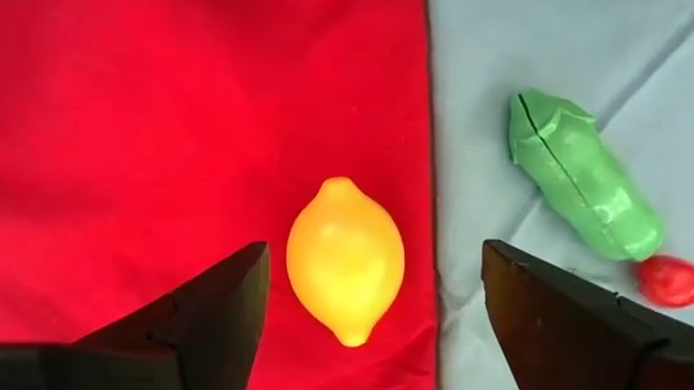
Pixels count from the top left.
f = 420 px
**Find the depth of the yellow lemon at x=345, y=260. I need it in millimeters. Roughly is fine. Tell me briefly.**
I'd estimate 143 mm.

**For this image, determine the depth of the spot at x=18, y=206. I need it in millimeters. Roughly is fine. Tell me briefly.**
About 145 mm from the camera.

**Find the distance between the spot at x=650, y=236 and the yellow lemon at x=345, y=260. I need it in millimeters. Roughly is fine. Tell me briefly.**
Just about 130 mm.

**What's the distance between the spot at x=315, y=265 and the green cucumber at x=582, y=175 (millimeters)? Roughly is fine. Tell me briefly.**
About 113 mm apart.

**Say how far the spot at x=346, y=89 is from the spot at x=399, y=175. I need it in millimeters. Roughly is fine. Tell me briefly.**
42 mm

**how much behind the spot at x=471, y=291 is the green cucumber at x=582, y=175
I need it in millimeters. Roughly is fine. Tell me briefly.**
Looks like 79 mm.

